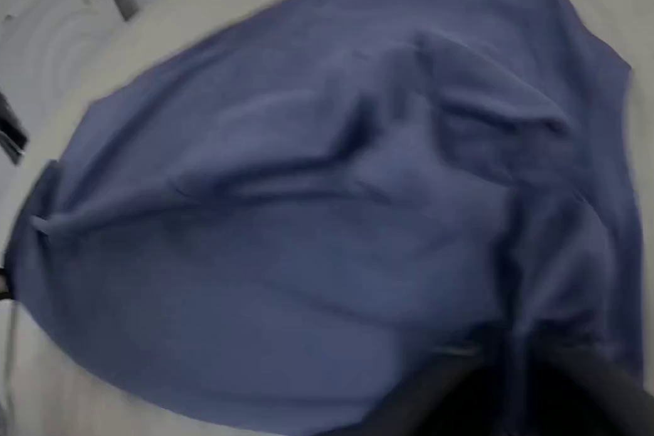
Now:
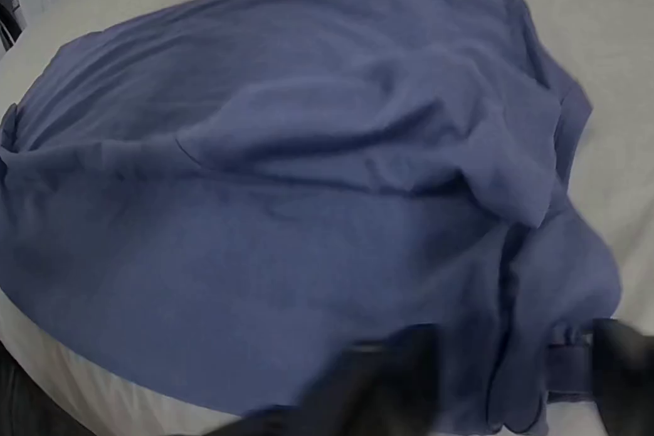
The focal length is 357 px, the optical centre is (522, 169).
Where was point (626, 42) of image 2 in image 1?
out of view
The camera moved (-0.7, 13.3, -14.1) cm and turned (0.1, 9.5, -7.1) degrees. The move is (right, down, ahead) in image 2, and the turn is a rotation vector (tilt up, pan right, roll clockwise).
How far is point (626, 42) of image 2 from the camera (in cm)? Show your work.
Match in image 1: out of view, so can't triangulate
Depth by eye ≈ 30.2 cm
